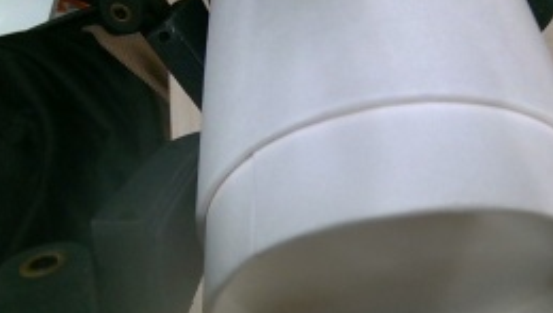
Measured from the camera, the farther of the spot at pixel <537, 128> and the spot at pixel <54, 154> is the spot at pixel <54, 154>.
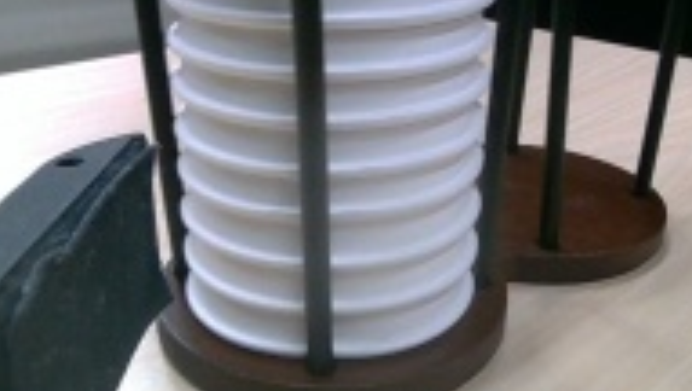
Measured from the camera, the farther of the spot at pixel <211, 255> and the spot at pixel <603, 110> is the spot at pixel <603, 110>.
